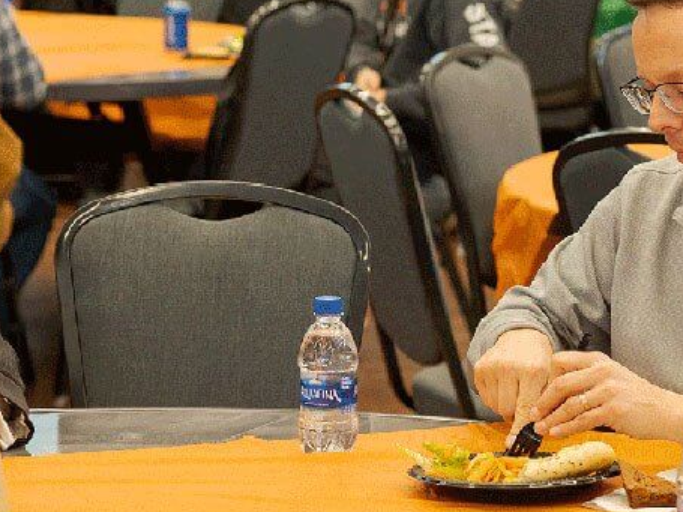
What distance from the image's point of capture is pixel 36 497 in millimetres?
2337

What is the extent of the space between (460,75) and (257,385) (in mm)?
1466

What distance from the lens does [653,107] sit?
8.62 feet

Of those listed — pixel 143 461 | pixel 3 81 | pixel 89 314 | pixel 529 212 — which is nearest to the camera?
pixel 143 461

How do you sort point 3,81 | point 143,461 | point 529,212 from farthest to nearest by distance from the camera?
point 3,81, point 529,212, point 143,461

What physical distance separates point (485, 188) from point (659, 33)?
1.93m

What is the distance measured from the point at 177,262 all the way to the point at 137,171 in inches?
176

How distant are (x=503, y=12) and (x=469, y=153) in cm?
171

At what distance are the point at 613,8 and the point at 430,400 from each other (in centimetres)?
416

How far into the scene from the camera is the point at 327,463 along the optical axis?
8.21ft

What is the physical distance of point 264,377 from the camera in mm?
3220

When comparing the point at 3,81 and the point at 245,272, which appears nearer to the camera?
the point at 245,272

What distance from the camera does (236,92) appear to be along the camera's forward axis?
18.7ft

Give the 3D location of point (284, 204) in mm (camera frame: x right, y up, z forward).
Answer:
(-85, 76, 3225)

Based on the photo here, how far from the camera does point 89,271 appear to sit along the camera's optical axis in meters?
3.17

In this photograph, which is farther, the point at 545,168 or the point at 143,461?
the point at 545,168

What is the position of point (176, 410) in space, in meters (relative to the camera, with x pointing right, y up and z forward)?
(-0.21, -0.20, 2.77)

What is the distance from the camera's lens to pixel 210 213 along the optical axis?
5628 millimetres

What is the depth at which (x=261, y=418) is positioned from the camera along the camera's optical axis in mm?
2730

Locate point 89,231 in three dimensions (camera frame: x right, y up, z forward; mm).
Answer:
(-370, 35, 3168)

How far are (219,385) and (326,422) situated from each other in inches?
26.4

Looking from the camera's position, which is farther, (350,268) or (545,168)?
(545,168)

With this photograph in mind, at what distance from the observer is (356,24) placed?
672 cm
